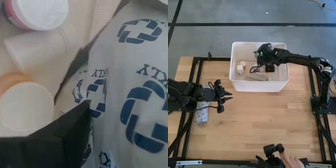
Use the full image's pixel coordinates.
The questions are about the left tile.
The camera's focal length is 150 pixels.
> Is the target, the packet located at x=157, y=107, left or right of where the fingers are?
Right
